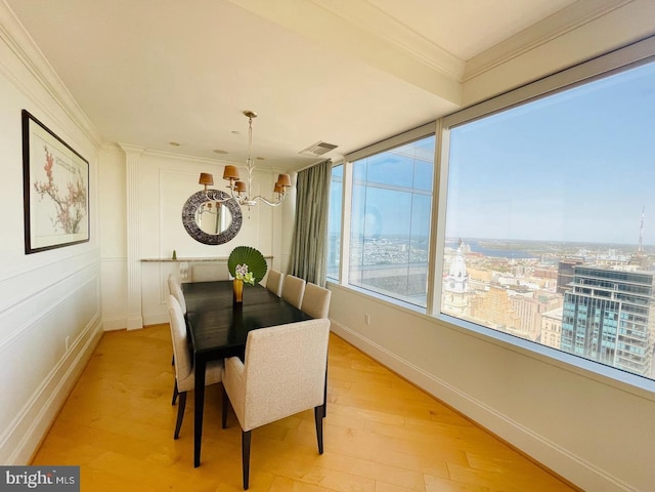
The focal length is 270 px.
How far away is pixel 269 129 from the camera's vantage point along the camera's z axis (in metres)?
2.78

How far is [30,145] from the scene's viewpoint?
5.64 ft

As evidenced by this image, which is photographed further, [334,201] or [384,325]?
[334,201]

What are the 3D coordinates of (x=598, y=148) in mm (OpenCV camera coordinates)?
(1633, -590, 1612)

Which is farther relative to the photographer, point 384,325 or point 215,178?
point 215,178

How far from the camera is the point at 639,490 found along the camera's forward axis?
1.41 m

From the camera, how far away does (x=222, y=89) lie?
2.00 m

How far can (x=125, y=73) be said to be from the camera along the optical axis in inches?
71.4

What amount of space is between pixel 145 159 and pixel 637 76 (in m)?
4.87

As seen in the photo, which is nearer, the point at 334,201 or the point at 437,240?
the point at 437,240

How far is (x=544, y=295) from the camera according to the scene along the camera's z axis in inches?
73.4

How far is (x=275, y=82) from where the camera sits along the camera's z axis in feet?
6.17

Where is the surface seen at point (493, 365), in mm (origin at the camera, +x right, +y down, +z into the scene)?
(1250, 896, 2008)

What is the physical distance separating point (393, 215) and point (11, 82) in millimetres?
3093

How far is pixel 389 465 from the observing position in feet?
5.58

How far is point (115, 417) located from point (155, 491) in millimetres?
879

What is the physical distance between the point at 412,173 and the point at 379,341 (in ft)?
6.23

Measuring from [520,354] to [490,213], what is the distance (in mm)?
1060

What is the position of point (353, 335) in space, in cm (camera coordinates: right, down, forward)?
(33, 115, 343)

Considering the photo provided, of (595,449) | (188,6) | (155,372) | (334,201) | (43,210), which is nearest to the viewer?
(188,6)

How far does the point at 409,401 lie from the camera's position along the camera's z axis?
2.37 m

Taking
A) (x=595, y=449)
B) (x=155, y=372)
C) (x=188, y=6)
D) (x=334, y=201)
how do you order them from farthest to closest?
(x=334, y=201) > (x=155, y=372) > (x=595, y=449) > (x=188, y=6)

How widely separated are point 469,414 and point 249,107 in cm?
311
